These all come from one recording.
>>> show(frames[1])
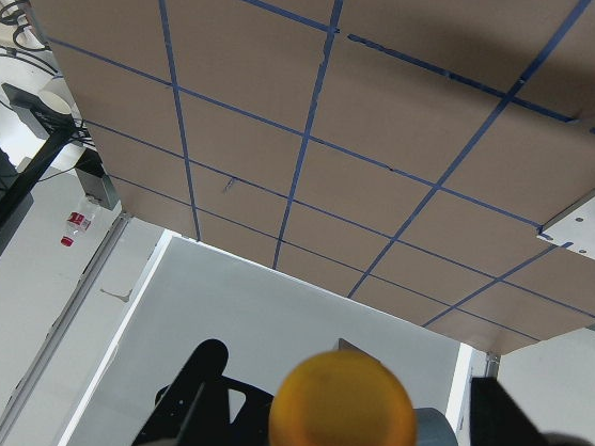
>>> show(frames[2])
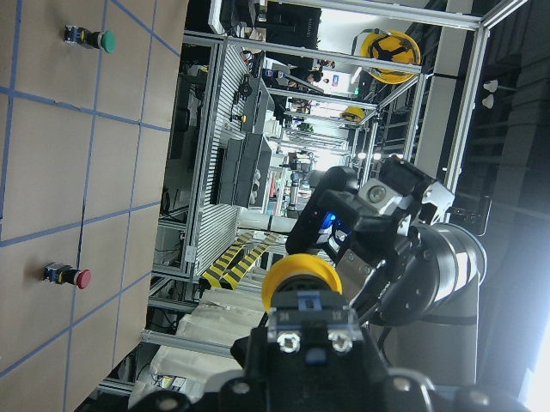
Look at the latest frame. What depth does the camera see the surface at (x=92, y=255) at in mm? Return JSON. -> {"result_mm": 939}
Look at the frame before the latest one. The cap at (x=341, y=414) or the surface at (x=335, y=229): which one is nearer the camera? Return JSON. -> {"result": "cap at (x=341, y=414)"}
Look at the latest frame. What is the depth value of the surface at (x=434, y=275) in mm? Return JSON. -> {"result_mm": 267}
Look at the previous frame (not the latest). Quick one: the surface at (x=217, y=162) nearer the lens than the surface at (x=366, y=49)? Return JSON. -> {"result": false}
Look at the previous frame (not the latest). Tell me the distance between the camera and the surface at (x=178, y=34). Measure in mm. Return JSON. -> {"result_mm": 735}
